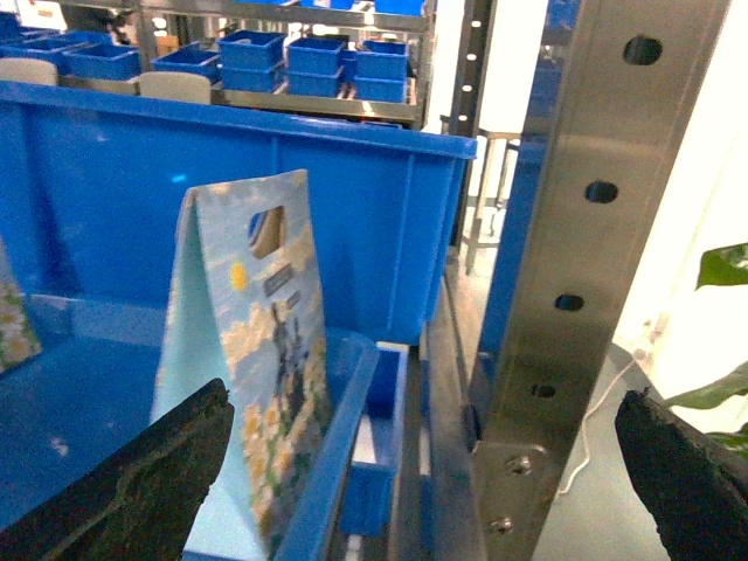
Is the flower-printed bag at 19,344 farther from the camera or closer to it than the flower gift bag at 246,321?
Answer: farther
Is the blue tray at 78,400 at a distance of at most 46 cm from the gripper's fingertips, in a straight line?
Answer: Yes.
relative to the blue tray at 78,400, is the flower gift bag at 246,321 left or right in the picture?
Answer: right
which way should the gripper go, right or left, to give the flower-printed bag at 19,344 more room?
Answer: right
